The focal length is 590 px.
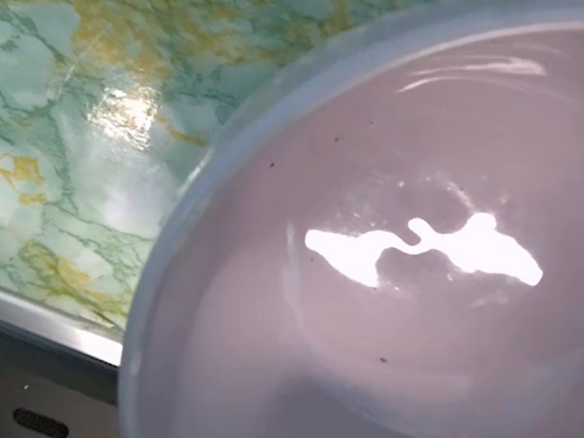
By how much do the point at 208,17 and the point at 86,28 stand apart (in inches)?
1.10

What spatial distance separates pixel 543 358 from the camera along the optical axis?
0.491 feet

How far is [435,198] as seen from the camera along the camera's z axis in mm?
141

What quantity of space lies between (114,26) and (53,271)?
0.210 ft

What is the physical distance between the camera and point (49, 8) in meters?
0.123

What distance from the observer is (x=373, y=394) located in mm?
153

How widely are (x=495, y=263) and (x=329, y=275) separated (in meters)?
0.037

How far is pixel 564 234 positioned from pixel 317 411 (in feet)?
0.215

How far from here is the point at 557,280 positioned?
5.77 inches

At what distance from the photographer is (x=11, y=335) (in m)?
0.157

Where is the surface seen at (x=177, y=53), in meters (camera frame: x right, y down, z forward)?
(-0.026, -0.036, 0.131)

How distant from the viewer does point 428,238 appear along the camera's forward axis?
14.5cm

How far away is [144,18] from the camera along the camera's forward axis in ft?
0.414

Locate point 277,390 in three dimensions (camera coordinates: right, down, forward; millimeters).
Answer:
(-4, 36, 141)

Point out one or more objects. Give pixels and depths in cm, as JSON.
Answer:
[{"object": "pale lilac bowl", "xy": [557, 339], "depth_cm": 14.8}]

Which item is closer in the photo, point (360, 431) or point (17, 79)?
point (17, 79)

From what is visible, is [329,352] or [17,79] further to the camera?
[329,352]
